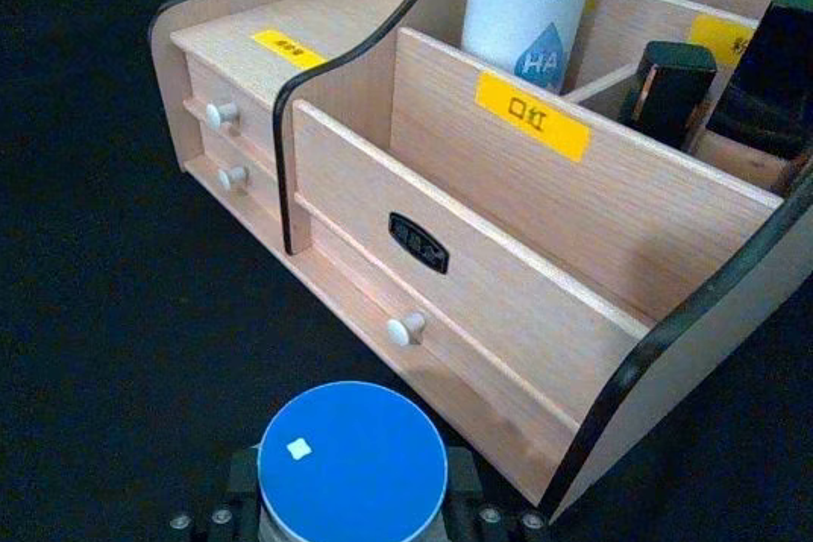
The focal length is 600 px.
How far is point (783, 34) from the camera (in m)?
0.16
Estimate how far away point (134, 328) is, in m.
0.28
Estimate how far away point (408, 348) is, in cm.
25.5
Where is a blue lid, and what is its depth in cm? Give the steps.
Pixel: (352, 465)
Edges: (258, 469), (446, 469)
Apparent size = 446 - 258 = 188 px
Real size ~ 4.6 cm
Depth = focal length * real size / apparent size = 600 * 4.6 / 188 = 14.7 cm
